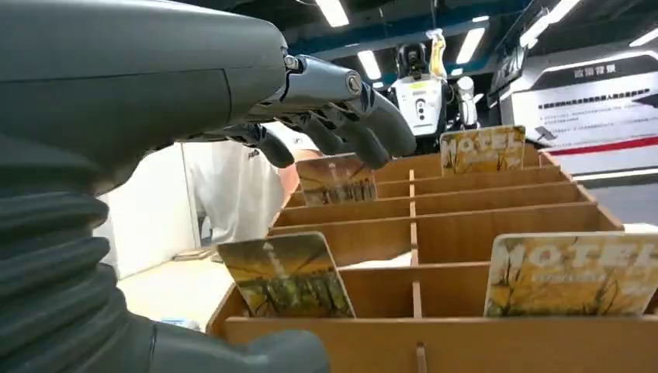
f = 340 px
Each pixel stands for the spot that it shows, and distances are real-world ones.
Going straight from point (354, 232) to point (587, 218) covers 13.9 centimeters.
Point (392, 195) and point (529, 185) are 9.7 centimeters apart.
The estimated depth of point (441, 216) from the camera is 21.9 centimeters.
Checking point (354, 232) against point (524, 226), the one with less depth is point (524, 226).
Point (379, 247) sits 23.6 centimeters from the camera.
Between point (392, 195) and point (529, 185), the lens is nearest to point (529, 185).
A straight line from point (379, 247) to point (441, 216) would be 4.8 centimeters long.
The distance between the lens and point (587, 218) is 19.3 centimeters.
